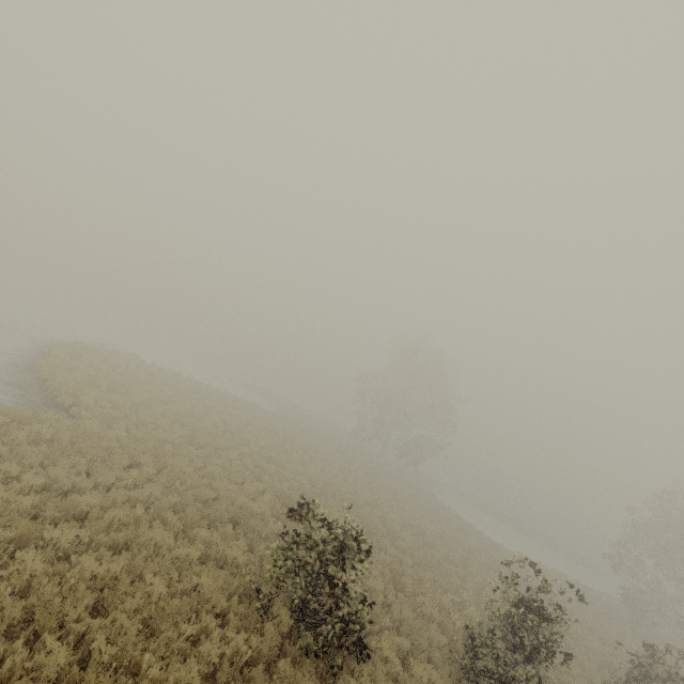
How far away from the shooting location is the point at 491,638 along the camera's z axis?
30.6ft

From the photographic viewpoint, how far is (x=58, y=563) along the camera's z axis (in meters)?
6.97

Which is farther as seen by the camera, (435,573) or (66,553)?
(435,573)

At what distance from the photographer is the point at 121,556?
7.30 meters

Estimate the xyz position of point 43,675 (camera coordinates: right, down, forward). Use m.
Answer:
(-4.12, 4.61, 4.72)

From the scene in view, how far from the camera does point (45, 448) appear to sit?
9977 millimetres

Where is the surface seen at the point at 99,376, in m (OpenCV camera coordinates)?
(-12.82, 1.84, 18.11)

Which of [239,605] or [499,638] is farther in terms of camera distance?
[499,638]

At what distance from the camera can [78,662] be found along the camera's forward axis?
5547 mm

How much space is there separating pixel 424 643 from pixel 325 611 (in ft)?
15.4

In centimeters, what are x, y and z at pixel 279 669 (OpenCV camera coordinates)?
(-128, 670, 700)

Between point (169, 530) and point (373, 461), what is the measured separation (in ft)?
111

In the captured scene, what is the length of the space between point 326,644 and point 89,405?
43.0ft

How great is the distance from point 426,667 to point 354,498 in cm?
1307

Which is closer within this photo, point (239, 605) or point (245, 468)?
point (239, 605)

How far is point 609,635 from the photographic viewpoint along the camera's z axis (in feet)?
72.2

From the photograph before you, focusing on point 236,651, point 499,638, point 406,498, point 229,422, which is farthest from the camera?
point 406,498

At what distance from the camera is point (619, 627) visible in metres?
24.6

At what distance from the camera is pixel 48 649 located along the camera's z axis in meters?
4.89

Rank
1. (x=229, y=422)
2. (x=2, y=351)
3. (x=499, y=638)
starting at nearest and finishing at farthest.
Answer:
1. (x=499, y=638)
2. (x=2, y=351)
3. (x=229, y=422)

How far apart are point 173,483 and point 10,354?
468 inches
